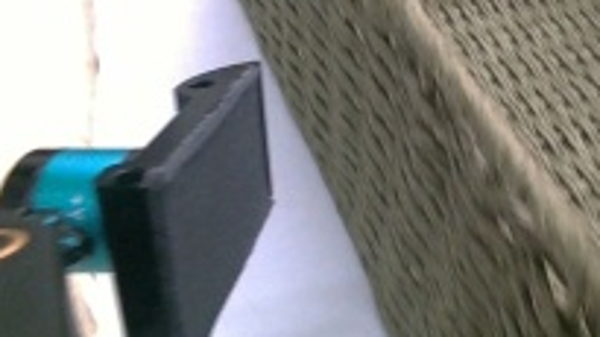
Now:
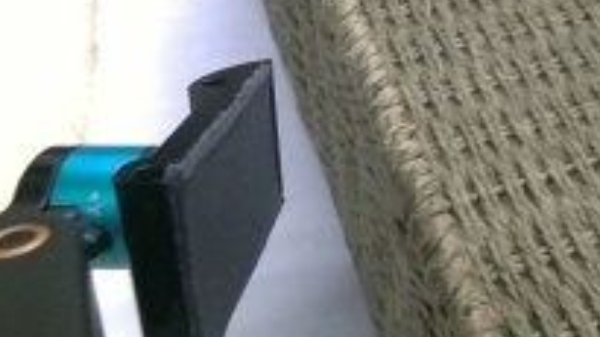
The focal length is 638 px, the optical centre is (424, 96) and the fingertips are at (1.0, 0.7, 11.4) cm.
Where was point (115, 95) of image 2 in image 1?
[119, 109]
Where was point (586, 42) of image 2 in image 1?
[529, 56]
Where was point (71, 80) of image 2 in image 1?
[73, 89]
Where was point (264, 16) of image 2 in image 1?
[253, 37]
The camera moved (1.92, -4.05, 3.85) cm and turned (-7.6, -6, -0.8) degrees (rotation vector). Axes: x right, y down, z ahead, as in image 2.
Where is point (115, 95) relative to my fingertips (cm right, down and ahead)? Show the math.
Match in image 1: (119, 109)
Lens distortion: small
Corrected for the turn = (119, 109) rotated by (7.6, 6, 0.8) degrees = (196, 22)
Shift in x = 196 − 115 = 81 px
Pixels from centre = 196 − 424 = -228 px
Depth = (focal length × move right − pixels from centre × move ahead) ÷ shift = (638 × 1.92 − (-228) × 3.85) ÷ 81 = (1224.96 − (-877.8)) ÷ 81 = 2102.76 ÷ 81 = 26.0 cm
Right of the camera ≈ -12.7 cm
Down from the camera ≈ 0.0 cm
Offset = (right, down, depth) − fingertips = (-12.7, 0.0, 26.0) − (1.0, 0.7, 11.4) = (-13.7, -0.7, 14.6) cm
Would closing now pinch that exact spot? no
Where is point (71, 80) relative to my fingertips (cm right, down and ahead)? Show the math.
Match in image 1: (73, 89)
Lens distortion: small
Corrected for the turn = (73, 89) rotated by (7.6, 6, 0.8) degrees = (153, 2)
Shift in x = 153 − 71 = 82 px
Pixels from centre = 153 − 424 = -271 px
Depth = (focal length × move right − pixels from centre × move ahead) ÷ shift = (638 × 1.92 − (-271) × 3.85) ÷ 82 = (1224.96 − (-1043.35)) ÷ 82 = 2268.31 ÷ 82 = 27.7 cm
Right of the camera = (x − centre x) × depth ÷ focal length = (71 − 424) × 27.7 ÷ 638 = -15.3 cm
Down from the camera = (y − centre y) × depth ÷ focal length = (80 − 96) × 27.7 ÷ 638 = -0.7 cm
Offset = (right, down, depth) − fingertips = (-15.3, -0.7, 27.7) − (1.0, 0.7, 11.4) = (-16.3, -1.4, 16.3) cm
Would closing now pinch that exact spot? no
